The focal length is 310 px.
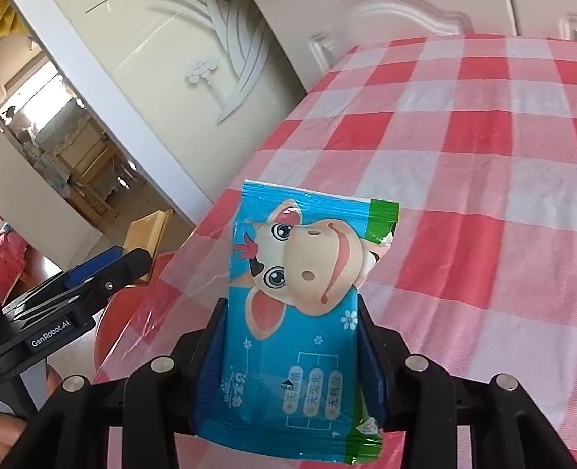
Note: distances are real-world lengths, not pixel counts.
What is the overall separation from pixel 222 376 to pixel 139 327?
0.201 metres

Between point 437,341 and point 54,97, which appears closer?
point 437,341

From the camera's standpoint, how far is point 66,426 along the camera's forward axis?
4.9 centimetres

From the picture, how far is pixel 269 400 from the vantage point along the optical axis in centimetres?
9.6

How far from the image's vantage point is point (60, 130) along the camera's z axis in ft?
5.330

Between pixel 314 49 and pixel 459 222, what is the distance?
1.441ft

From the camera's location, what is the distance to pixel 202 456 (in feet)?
0.499

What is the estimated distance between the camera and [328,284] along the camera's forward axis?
116 mm

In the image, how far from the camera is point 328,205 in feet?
0.453

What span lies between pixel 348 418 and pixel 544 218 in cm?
15.4

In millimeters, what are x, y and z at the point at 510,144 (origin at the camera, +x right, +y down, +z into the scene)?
(161, -64, 176)

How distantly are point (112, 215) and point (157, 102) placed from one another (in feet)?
7.051

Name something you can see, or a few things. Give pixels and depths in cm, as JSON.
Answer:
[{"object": "blue cow-print wrapper", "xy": [305, 301], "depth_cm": 11.3}]

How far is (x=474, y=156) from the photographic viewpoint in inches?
7.41

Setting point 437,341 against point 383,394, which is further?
point 437,341

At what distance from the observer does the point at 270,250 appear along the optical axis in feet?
0.410

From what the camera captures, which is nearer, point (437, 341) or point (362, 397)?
point (362, 397)

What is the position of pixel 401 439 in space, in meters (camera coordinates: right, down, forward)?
(0.052, 0.096, 0.114)
